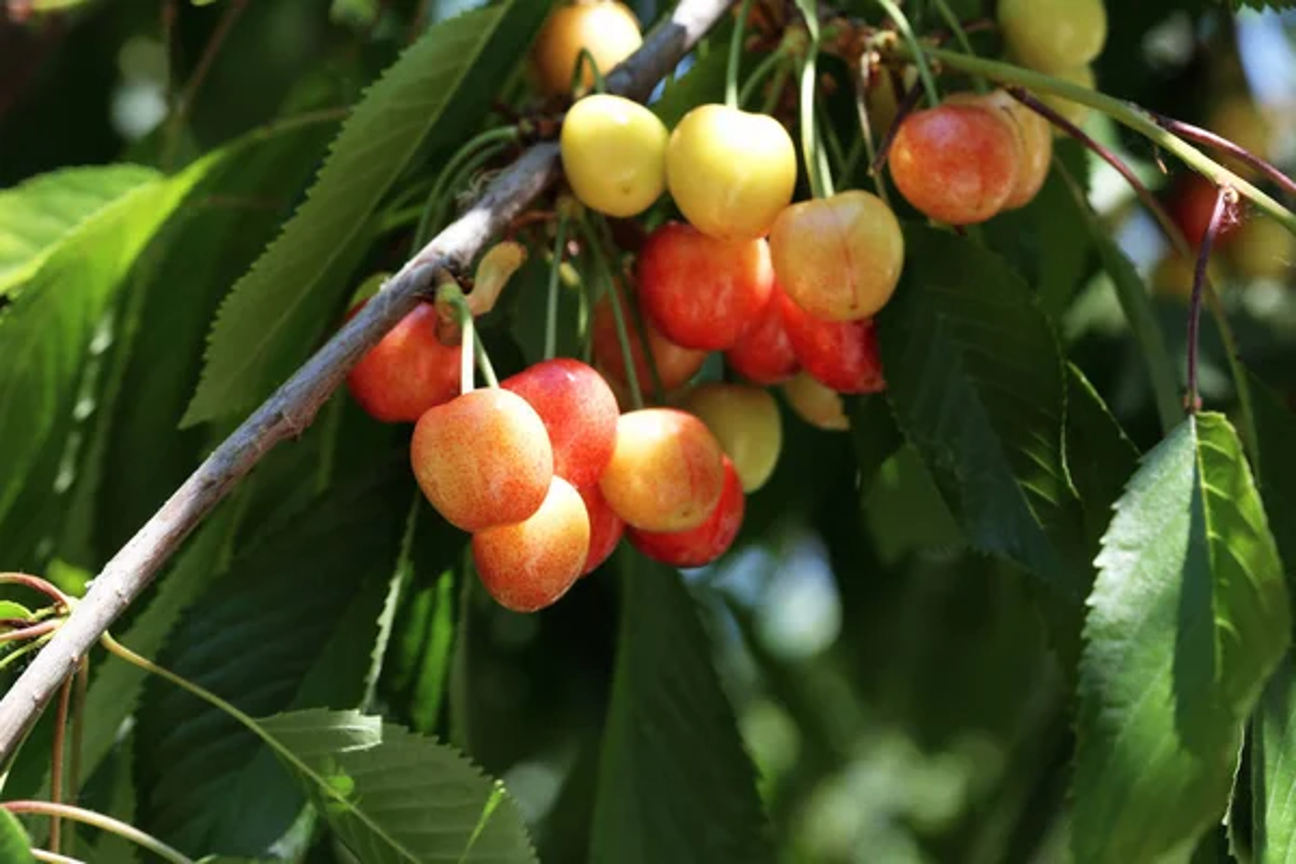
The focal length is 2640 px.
What's the z-distance of the green leaf at (266, 666) from the camera in cm? Reply in plain English.
Answer: Its depth is about 45.3 cm.
How wide is the red and yellow cherry at (482, 459), for grasping purposes in cm? Reply in plain English.
Answer: About 2.2 cm across.
What's the 3D distance the green leaf at (266, 666) to the red and yellow cherry at (482, 459) in cm? Reply in plain English.
Answer: It comes to 8.1 cm.
